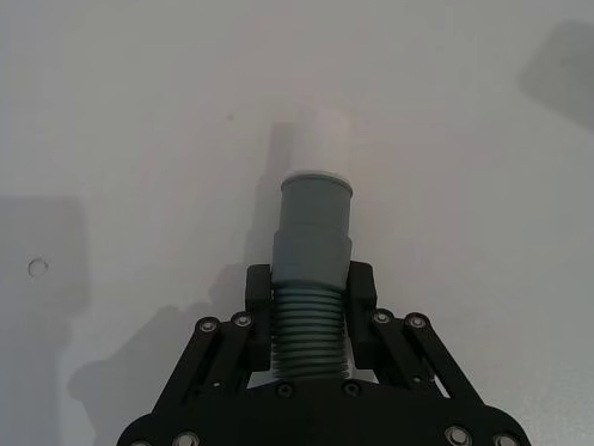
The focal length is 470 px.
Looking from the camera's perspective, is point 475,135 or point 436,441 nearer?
point 436,441

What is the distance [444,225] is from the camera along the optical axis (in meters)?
0.181

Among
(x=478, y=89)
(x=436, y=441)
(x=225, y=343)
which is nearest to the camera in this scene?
(x=436, y=441)

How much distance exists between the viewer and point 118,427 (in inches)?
6.27

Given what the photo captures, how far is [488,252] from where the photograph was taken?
0.179 m

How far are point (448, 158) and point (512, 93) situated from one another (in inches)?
1.70

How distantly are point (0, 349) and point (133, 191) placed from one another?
0.240ft

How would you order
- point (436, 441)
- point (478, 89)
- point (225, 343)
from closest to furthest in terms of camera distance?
point (436, 441) < point (225, 343) < point (478, 89)

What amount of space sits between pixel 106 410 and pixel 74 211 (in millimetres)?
75

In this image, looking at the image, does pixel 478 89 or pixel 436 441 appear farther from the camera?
pixel 478 89

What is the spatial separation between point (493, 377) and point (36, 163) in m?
0.191

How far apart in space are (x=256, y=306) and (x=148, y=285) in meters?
0.047

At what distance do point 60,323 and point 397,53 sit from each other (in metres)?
0.172

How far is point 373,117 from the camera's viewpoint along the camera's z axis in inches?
7.58

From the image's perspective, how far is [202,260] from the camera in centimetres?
17.8

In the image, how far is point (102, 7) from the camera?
0.207m

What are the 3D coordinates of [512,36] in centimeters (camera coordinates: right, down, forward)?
(9.5, -8.3, 20.8)

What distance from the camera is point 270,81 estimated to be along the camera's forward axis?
0.652 ft

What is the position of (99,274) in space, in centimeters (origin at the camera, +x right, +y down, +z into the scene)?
(-7.4, 1.9, 17.4)

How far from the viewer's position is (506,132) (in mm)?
195

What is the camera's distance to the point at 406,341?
146 millimetres

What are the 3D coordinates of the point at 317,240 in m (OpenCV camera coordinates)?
(0.007, 0.006, 0.160)
